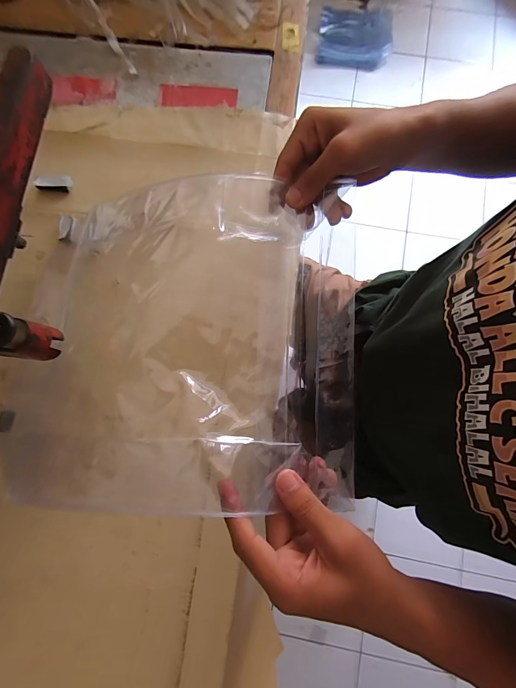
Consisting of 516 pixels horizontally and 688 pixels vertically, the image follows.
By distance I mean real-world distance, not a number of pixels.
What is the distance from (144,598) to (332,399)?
317 millimetres

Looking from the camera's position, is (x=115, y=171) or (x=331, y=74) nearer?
(x=115, y=171)

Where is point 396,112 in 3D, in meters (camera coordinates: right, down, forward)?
(0.118, -0.197, 0.271)

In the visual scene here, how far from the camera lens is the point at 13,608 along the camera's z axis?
0.27 meters

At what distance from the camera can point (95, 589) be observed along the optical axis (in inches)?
10.96

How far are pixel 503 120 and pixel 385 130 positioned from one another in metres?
0.14

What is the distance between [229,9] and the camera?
406 millimetres

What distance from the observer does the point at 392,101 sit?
1693mm

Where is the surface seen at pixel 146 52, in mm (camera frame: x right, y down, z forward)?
(-141, -369, 402)

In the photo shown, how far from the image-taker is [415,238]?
1.46 metres

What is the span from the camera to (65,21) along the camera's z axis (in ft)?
1.36

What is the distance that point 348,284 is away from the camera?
562 mm

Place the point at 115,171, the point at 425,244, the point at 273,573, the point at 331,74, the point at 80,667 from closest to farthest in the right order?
the point at 273,573 → the point at 80,667 → the point at 115,171 → the point at 425,244 → the point at 331,74

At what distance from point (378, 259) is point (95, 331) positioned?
1488mm

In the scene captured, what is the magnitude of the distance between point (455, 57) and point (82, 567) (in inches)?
105.03

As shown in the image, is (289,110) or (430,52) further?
(430,52)

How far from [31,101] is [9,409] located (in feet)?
0.94

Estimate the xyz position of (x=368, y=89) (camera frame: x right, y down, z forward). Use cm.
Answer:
(59.1, -135.7, 169.6)

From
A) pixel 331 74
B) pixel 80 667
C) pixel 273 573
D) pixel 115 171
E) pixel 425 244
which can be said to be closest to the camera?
pixel 273 573

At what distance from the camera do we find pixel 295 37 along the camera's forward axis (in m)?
0.40

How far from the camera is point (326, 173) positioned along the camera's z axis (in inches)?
10.94

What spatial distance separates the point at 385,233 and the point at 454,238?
11.67 inches

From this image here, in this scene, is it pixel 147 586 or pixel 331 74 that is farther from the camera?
pixel 331 74
